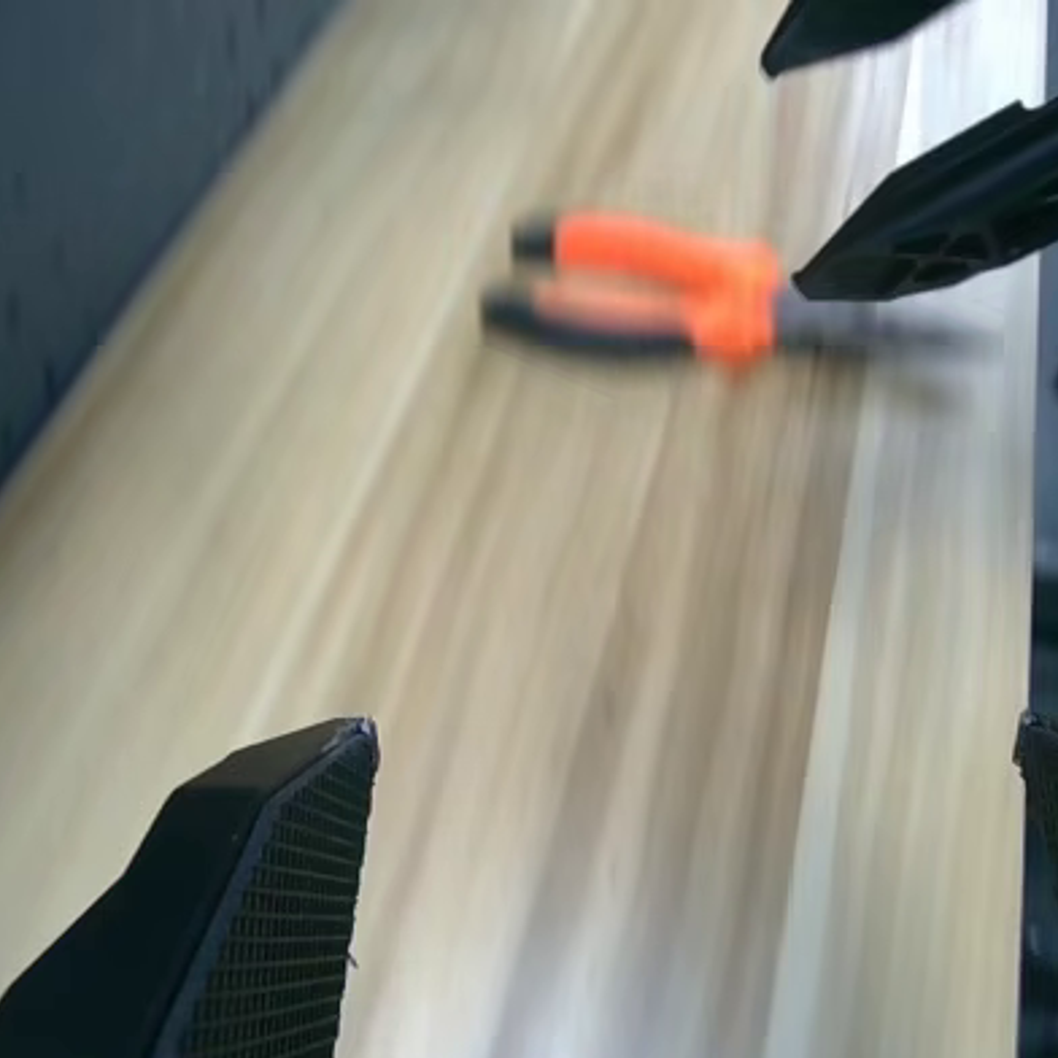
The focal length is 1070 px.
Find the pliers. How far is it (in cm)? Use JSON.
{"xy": [719, 303], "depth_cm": 33.2}
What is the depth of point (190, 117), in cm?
34.6
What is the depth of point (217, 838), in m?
0.074
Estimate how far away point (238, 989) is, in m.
0.068
